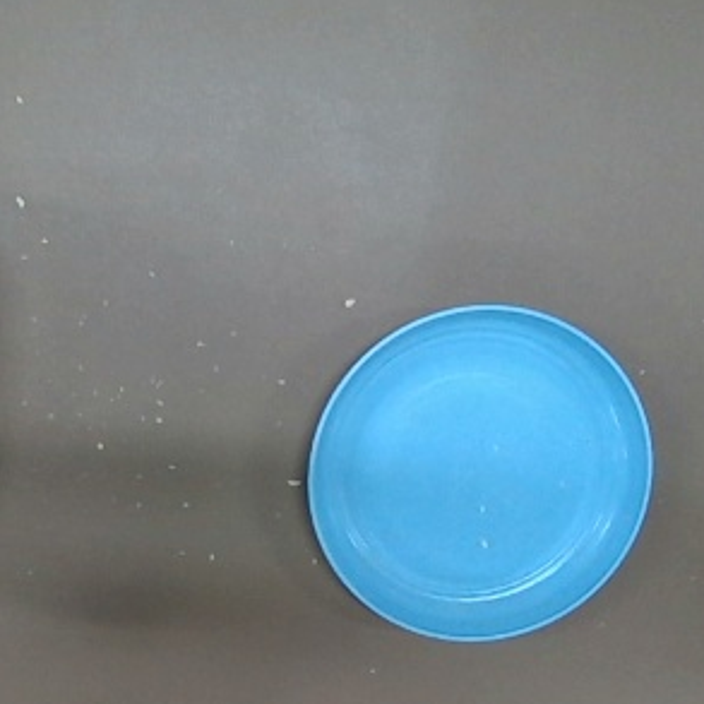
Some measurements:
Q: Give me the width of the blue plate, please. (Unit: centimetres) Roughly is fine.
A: 20 centimeters
